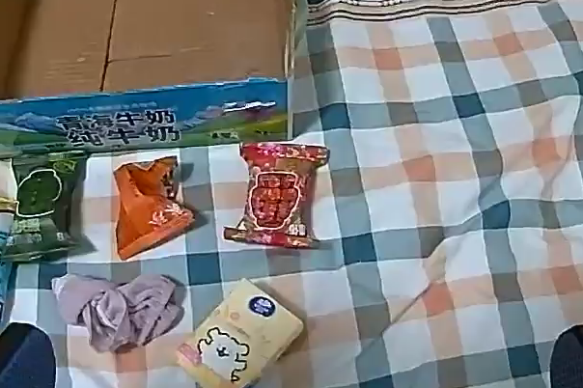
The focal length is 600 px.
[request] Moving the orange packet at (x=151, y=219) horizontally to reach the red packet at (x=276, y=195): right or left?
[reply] right
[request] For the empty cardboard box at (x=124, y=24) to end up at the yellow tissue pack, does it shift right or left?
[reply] right
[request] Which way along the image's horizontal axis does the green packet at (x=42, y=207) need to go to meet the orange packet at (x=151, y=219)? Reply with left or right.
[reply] right
